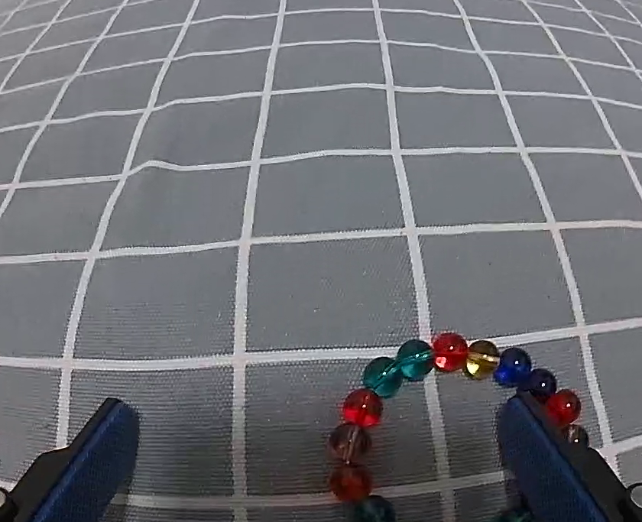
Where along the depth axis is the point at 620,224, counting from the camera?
145 millimetres.
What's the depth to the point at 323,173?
It's 154 millimetres away.
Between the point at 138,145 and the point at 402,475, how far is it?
Roughly 143 millimetres.
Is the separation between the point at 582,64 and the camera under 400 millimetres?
yes
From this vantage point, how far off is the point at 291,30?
Roughly 208 millimetres.
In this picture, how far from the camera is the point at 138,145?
Looks like 163 millimetres.
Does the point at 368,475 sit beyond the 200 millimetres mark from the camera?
no
